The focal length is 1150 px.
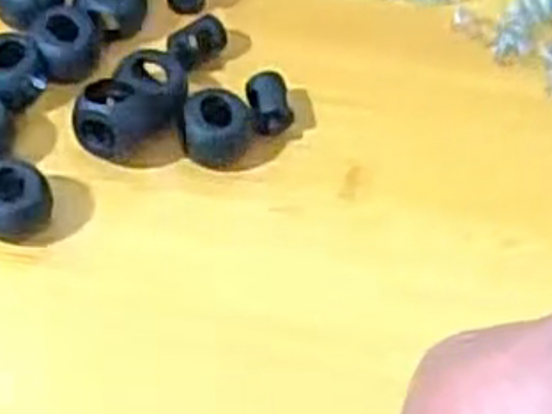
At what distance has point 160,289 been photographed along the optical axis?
0.24 metres

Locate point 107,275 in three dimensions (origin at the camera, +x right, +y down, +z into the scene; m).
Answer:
(-0.036, 0.015, 0.244)

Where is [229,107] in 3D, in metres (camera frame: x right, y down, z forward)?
(-0.011, -0.022, 0.257)

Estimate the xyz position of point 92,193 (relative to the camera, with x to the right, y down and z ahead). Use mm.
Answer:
(-41, -3, 254)

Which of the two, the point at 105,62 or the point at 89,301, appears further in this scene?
the point at 105,62

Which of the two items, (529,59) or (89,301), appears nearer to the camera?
(89,301)

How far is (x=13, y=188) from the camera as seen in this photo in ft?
0.78

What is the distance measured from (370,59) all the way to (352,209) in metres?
0.04

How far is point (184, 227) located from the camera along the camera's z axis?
0.831 feet

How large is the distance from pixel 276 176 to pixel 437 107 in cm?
4.4

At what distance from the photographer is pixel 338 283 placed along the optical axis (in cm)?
25.0

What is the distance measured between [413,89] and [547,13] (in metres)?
0.04

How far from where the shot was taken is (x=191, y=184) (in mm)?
261

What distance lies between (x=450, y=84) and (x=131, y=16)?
78mm

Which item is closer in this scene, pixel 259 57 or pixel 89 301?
pixel 89 301

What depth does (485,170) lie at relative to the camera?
27.0 centimetres

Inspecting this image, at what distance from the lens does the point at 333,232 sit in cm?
25.7

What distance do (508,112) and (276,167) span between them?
5.8 centimetres

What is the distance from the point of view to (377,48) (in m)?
0.29

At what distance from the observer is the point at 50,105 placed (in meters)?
0.27
